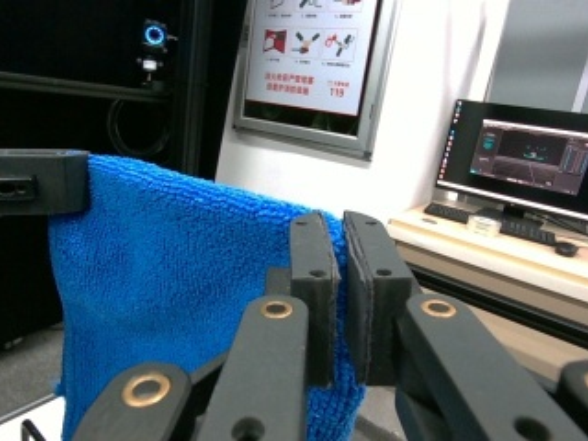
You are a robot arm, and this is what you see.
- I'd like the distance from the camera to the wall poster at (x=307, y=56). I need it in feet.
= 4.6
- I'd like the distance from the camera to pixel (x=182, y=59). I need it in feet.
= 4.4
- I'd like the distance from the camera to pixel (x=33, y=260). I need it in feet.
= 4.8
- I'd like the distance from the camera to pixel (x=160, y=103). I need it in feet.
= 4.7
- I'd like the distance from the camera to pixel (x=4, y=79). I need it in feet.
= 3.4
- I'd like the distance from the camera to pixel (x=245, y=113). I need it in feet.
= 5.3
- In this photo, does pixel (x=294, y=173) lie less than 8 feet from the point the shot was taken from? Yes or no?
= Yes.
